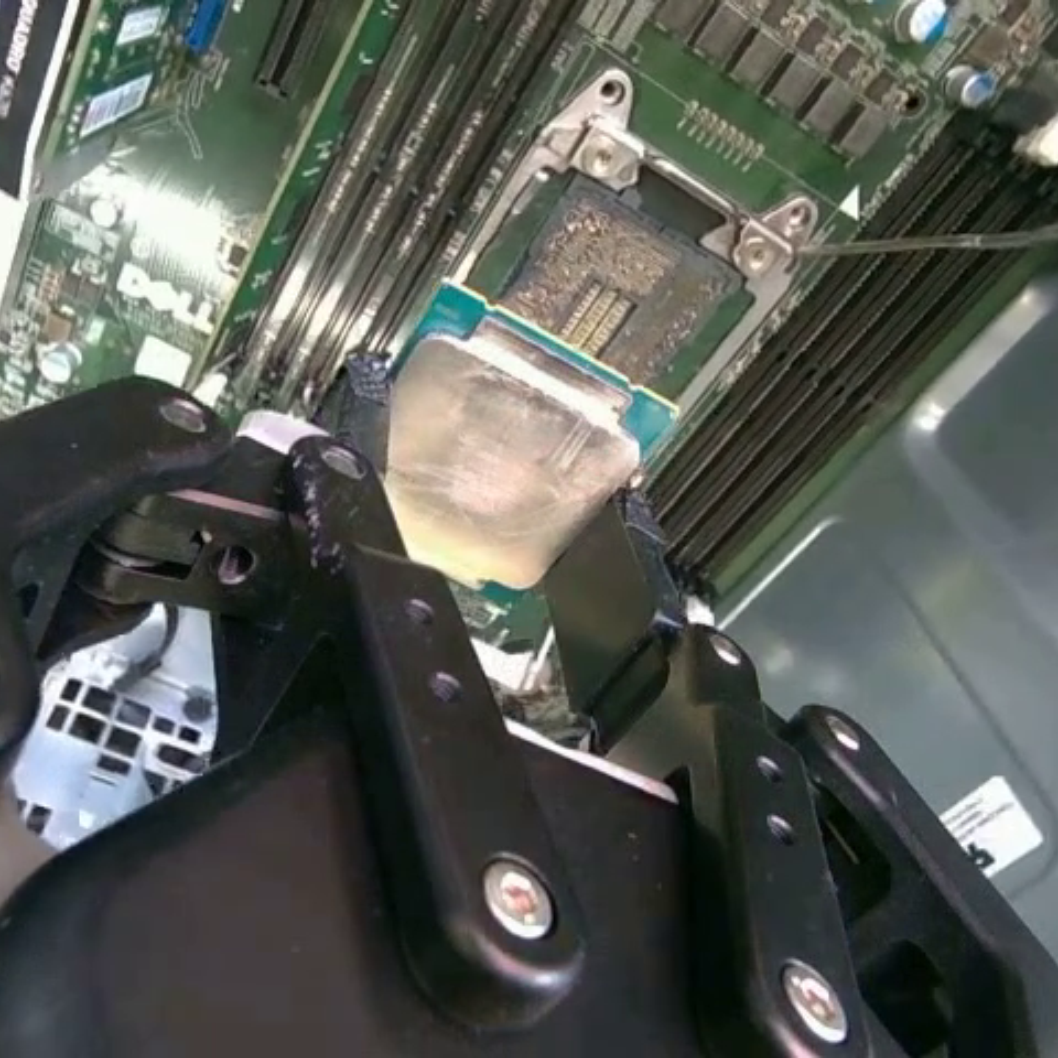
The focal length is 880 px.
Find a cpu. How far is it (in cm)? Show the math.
Pixel: (501, 455)
Edges: (391, 391), (596, 511)
Size in the image = √((596 - 391)² + (511 - 391)²) = 238 px
Actual size ≈ 4.1 cm
Depth = focal length · actual size / size in the image = 880 · 4.1 / 238 = 15.2 cm
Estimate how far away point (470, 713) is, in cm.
7.7
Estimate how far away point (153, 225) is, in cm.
21.8
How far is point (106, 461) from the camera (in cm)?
9.0
